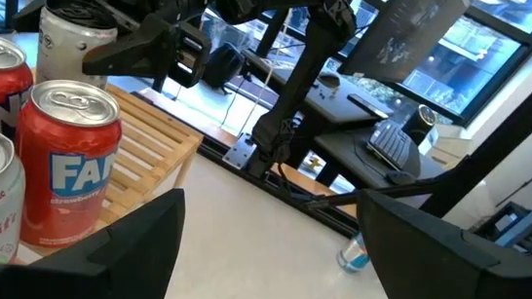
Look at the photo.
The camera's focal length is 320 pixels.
Of the silver can at pixel (x=76, y=26) and the red can at pixel (x=69, y=123), the more remote from the camera is the silver can.
The breadth of the blue label at pixel (x=78, y=173) is about 38 mm.
